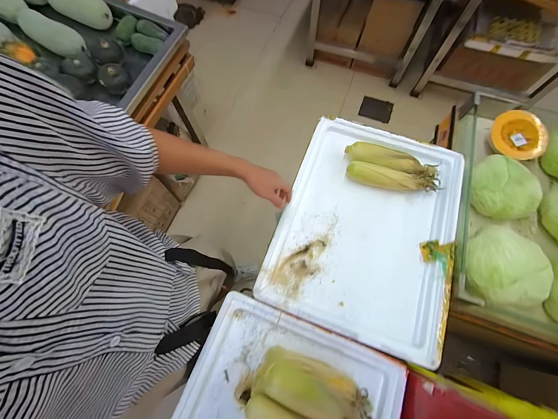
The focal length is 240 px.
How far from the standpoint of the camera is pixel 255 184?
0.501 m

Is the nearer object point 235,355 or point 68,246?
point 68,246

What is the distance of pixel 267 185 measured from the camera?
1.686 feet

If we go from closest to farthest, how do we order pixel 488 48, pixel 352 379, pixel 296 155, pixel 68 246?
1. pixel 68 246
2. pixel 352 379
3. pixel 488 48
4. pixel 296 155

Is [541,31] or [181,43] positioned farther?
[541,31]

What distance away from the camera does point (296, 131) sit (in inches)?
81.62

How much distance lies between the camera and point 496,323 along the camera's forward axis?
0.601 m

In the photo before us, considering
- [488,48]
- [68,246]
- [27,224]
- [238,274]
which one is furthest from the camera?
[488,48]

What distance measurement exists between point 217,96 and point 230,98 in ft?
0.378

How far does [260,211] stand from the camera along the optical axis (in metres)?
1.529

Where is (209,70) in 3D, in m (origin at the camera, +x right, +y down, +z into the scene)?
(-0.604, -1.213, 2.131)

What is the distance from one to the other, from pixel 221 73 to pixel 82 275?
2286mm

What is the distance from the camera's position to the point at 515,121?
71.6 centimetres

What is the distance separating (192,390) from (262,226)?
100.3cm

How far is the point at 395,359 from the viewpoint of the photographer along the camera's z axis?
0.534m

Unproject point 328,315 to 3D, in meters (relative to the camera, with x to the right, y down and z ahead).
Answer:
(0.119, 0.256, 0.587)

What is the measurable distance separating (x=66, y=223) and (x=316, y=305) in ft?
1.736

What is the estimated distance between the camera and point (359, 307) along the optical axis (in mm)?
607

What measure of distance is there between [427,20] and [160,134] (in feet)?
5.349

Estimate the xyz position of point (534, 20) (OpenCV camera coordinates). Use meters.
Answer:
(1.381, -1.020, 1.317)

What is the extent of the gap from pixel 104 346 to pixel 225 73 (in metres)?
2.306

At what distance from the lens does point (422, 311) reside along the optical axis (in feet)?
1.921
